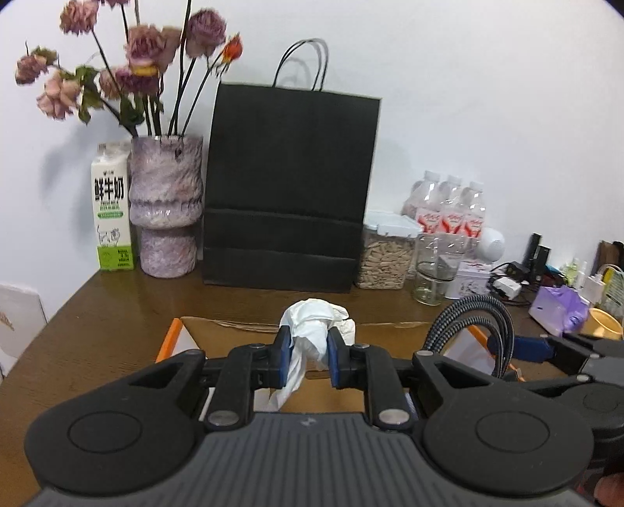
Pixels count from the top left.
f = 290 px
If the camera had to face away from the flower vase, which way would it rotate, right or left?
right
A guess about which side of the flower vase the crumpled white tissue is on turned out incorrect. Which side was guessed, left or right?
left
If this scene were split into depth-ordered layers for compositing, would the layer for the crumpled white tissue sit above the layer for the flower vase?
yes
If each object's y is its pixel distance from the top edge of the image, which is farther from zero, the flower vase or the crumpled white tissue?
the crumpled white tissue
